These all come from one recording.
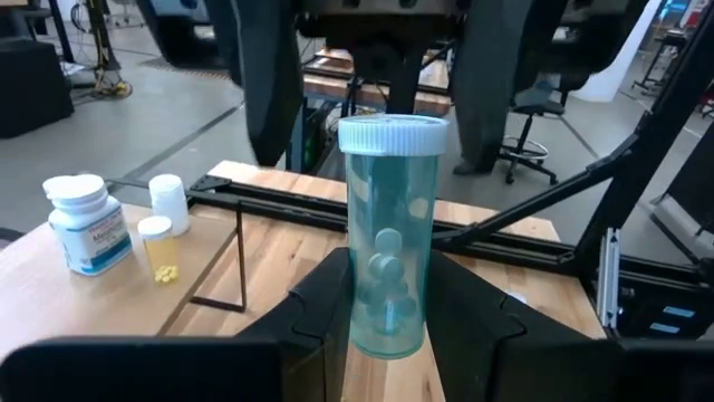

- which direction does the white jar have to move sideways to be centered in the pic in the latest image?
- Right
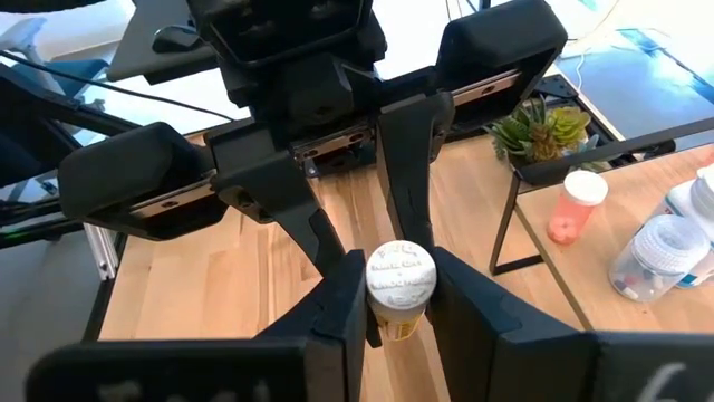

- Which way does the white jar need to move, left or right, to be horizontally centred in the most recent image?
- Left
